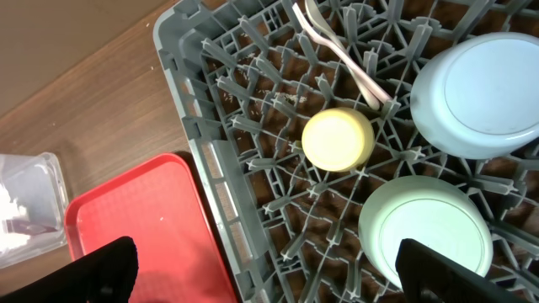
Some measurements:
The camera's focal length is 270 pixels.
The Euclidean distance from the gripper fingertips to the light blue saucer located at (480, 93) is 24.5 cm.
The side of the gripper that the white spoon is on is the right.
Depth-wise, along the approach, the white spoon lies in front of the fingers by 24.5 cm.
